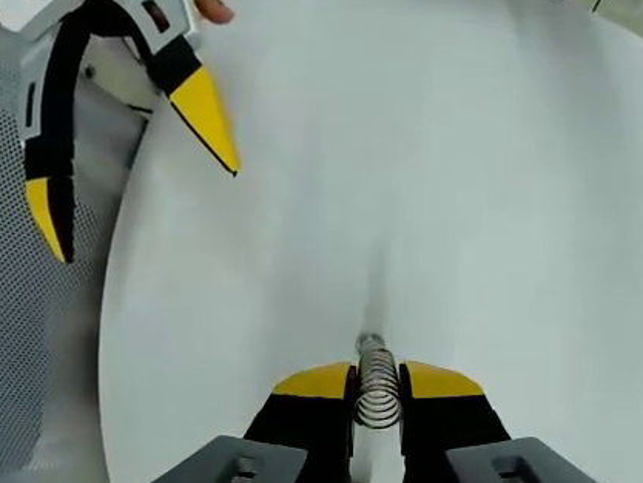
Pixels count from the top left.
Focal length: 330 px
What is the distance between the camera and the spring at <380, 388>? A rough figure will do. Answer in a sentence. The spring at <380, 388> has a depth from the camera of 0.10 m.
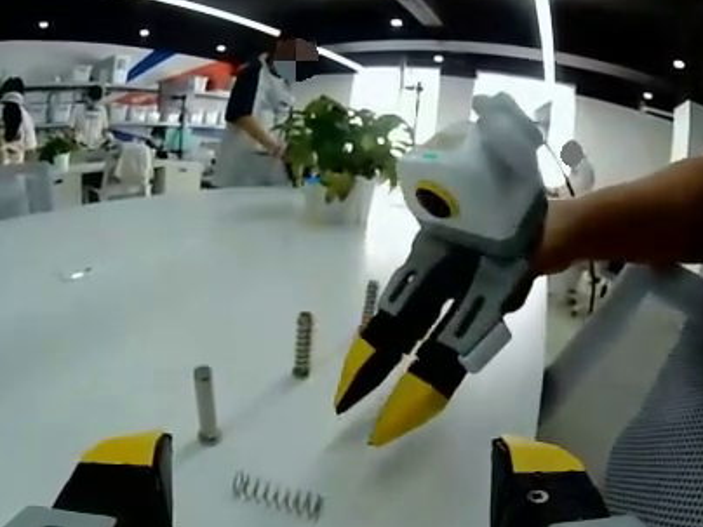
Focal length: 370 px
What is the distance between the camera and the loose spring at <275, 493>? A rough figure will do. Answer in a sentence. The loose spring at <275, 493> has a depth from the camera of 0.18 m.
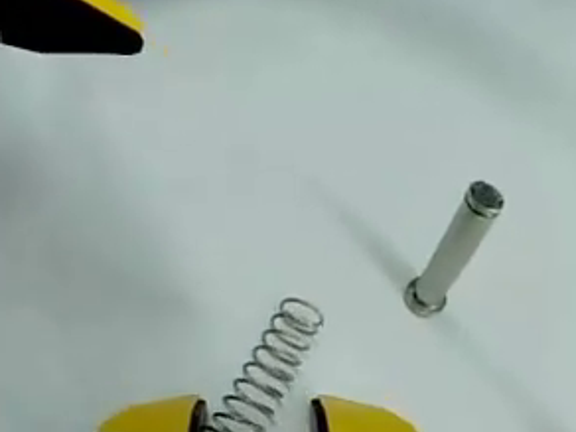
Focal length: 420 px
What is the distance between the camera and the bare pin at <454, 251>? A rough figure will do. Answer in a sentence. The bare pin at <454, 251> has a depth from the camera of 0.12 m.
